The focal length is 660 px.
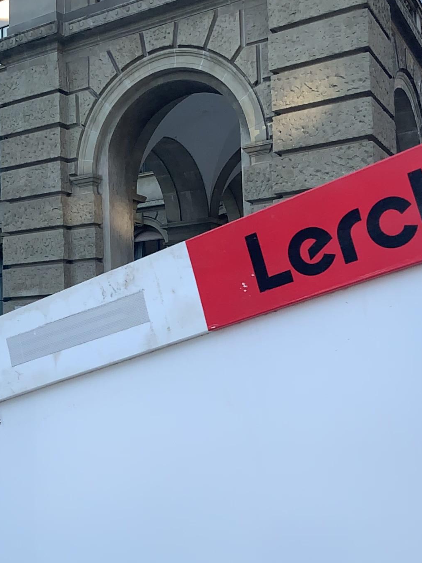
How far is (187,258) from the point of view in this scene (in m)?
1.03

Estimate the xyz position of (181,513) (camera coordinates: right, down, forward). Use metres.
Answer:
(-0.05, 0.36, 1.02)

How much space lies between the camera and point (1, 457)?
121 cm

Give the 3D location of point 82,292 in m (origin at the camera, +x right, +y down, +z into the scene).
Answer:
(-0.22, 0.02, 1.12)

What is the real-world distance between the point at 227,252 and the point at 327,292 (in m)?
0.16

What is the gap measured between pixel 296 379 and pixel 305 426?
2.6 inches

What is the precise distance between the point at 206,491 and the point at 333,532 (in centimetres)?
20

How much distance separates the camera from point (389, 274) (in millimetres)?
893

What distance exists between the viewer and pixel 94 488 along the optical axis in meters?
1.10

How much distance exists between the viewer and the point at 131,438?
107 centimetres

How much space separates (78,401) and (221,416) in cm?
28

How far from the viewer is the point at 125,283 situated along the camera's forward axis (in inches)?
42.0

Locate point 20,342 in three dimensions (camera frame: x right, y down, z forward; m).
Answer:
(-0.34, 0.11, 1.15)

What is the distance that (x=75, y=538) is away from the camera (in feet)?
3.65

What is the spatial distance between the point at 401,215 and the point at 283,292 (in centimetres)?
19

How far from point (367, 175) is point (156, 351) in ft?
1.40

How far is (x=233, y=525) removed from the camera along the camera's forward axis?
0.97m

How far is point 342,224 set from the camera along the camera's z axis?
0.91 m
